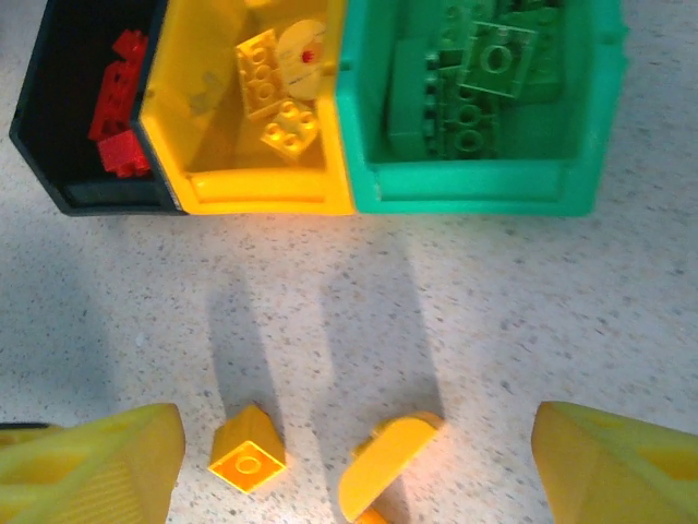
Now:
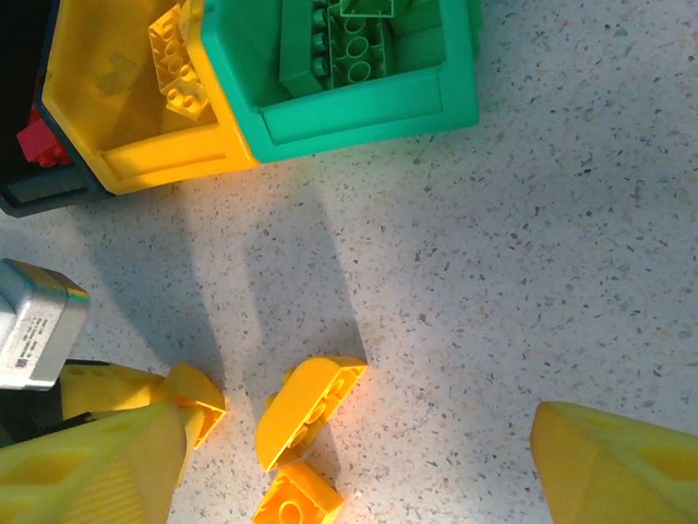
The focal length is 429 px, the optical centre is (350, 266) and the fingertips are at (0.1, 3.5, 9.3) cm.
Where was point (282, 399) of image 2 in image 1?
[373, 452]
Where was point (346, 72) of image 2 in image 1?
[451, 135]
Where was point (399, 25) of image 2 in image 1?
[512, 100]
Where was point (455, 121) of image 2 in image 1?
[566, 212]
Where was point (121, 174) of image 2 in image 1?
[203, 197]
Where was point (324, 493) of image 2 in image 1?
out of view
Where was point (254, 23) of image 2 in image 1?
[374, 79]
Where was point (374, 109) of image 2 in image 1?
[491, 188]
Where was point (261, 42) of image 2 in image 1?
[376, 97]
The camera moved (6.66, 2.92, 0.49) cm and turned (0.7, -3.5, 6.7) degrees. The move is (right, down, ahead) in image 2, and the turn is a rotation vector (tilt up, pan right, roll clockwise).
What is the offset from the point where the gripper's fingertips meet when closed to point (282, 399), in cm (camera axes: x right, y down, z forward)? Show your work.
In image 1: (373, 452)
Lens distortion: small
With the camera's turn undone = (373, 452) rotated by (-0.7, 3.5, -6.7) degrees = (422, 454)
Disparity in x = 422 − 282 = 140 px
Pixels from centre = 422 − 350 = 72 px
Depth = (focal length × move right − pixels from centre × move ahead) / disparity = (429 × 6.66 − 72 × 0.49) / 140 = (2857.14 − 35.28) / 140 = 2821.86 / 140 = 20.2 cm
Right of the camera = (x − centre x) × depth / focal length = (282 − 350) × 20.2 / 429 = -3.2 cm
Down from the camera = (y − centre y) × depth / focal length = (399 − 266) × 20.2 / 429 = 6.3 cm
From the fingertips = (right, down, depth) − fingertips = (-3.2, 6.3, 20.2) − (0.1, 3.5, 9.3) = (-3.3, 2.8, 10.9) cm
Between the fingers? no
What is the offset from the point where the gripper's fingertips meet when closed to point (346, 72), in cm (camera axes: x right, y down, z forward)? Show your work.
In image 1: (451, 135)
Lens distortion: small
With the camera's turn undone = (451, 135) rotated by (-0.7, 3.5, -6.7) degrees = (463, 126)
Disparity in x = 463 − 346 = 117 px
Pixels from centre = 463 − 350 = 113 px
Depth = (focal length × move right − pixels from centre × move ahead) / disparity = (429 × 6.66 − 113 × 0.49) / 117 = (2857.14 − 55.37) / 117 = 2801.77 / 117 = 23.9 cm
Right of the camera = (x − centre x) × depth / focal length = (346 − 350) × 23.9 / 429 = -0.2 cm
Down from the camera = (y − centre y) × depth / focal length = (72 − 266) × 23.9 / 429 = -10.8 cm
From the fingertips = (right, down, depth) − fingertips = (-0.2, -10.8, 23.9) − (0.1, 3.5, 9.3) = (-0.3, -14.3, 14.6) cm
Between the fingers? no
